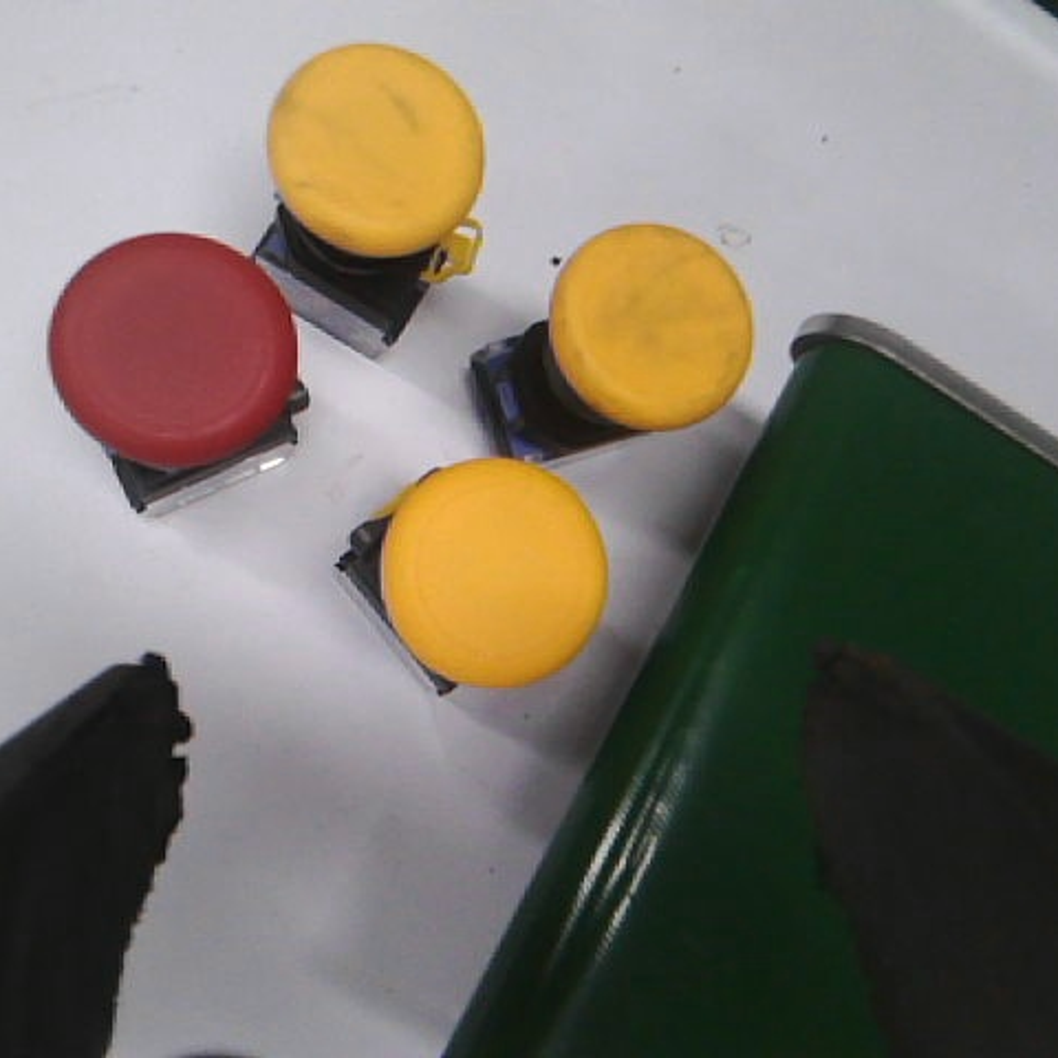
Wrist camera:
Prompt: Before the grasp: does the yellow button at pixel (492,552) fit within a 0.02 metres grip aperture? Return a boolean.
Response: false

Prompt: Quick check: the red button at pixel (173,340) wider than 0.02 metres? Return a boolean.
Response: true

